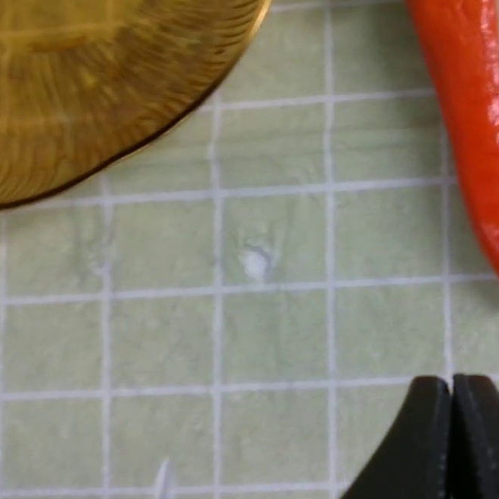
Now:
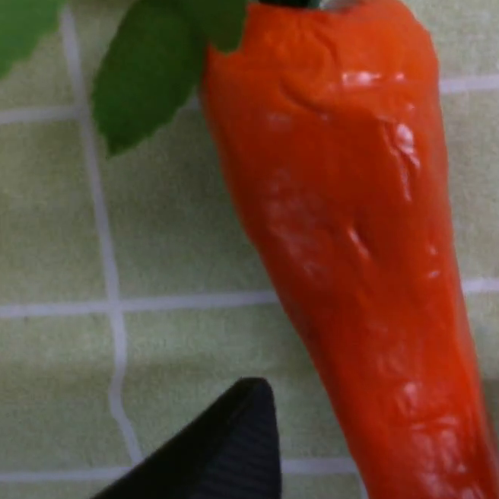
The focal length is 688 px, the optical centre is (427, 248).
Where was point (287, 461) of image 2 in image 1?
[411, 178]
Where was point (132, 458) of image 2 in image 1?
[331, 175]
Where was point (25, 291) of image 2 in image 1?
[286, 91]
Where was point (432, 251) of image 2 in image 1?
[487, 23]
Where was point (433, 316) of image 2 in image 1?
[487, 51]
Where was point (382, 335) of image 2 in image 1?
[465, 59]
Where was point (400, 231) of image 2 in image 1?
[474, 12]
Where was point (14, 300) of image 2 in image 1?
[281, 96]
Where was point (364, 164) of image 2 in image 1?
out of view
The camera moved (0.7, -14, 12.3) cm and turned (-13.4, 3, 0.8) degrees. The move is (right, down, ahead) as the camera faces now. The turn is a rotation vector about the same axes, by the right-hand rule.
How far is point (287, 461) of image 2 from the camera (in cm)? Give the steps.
Same point in image 1: (411, 178)
Lens distortion: small
With the camera's turn undone = (411, 178) rotated by (13.4, -3, -0.8) degrees = (371, 8)
Parallax in y = 8 - 461 = -453 px
Pixels from centre = 8 - 248 = -240 px
Depth = (focal length · move down - pixels from centre · move ahead) / parallax = (688 · (-14) - (-240) · 12.3) / (-453) = (-9632 - (-2952)) / (-453) = -6680 / (-453) = 14.7 cm
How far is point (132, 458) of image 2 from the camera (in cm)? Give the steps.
Same point in image 1: (331, 175)
Lens distortion: small
With the camera's turn undone = (331, 175) rotated by (13.4, -3, -0.8) degrees = (285, 5)
Parallax in y = 5 - 458 = -453 px
Pixels from centre = 5 - 248 = -243 px
Depth = (focal length · move down - pixels from centre · move ahead) / parallax = (688 · (-14) - (-243) · 12.3) / (-453) = (-9632 - (-2988.9)) / (-453) = -6643.1 / (-453) = 14.7 cm
